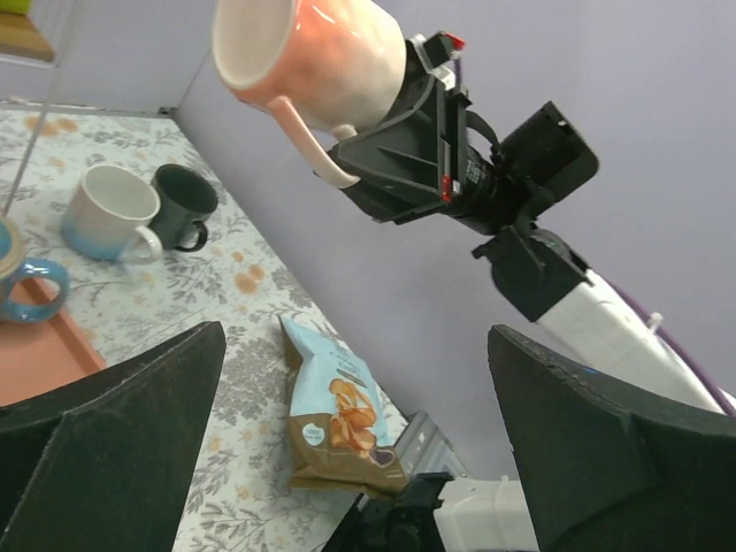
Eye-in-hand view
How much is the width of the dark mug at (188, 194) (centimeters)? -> I'd say 7.1cm.
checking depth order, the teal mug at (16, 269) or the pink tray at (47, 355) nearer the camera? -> Pretty sure it's the teal mug.
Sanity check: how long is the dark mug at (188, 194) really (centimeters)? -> It's about 11.8cm long.
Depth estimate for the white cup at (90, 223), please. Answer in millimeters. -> It's 514mm away.
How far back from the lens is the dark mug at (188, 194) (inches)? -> It's about 25.2in away.
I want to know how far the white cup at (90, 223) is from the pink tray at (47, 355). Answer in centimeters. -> ~15.9cm
